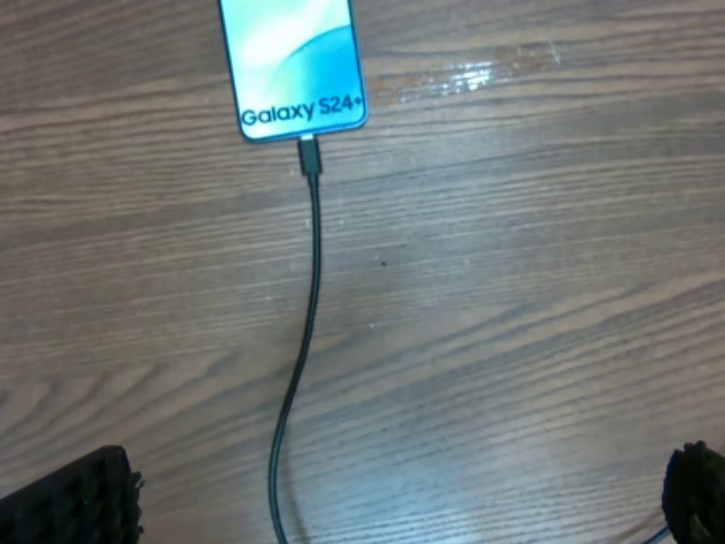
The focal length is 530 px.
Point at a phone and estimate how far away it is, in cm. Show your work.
Location: (290, 41)
Endpoints: (231, 73), (357, 52)
Size in the image = sqrt((357 - 231)**2 + (73 - 52)**2) = 128 px
Real size ~ 7.3 cm
Distance from the camera = focal length * real size / size in the image = 530 * 7.3 / 128 = 30.2 cm
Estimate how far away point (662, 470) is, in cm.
33.2
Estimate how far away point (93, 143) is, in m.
0.307
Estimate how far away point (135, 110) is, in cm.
30.7
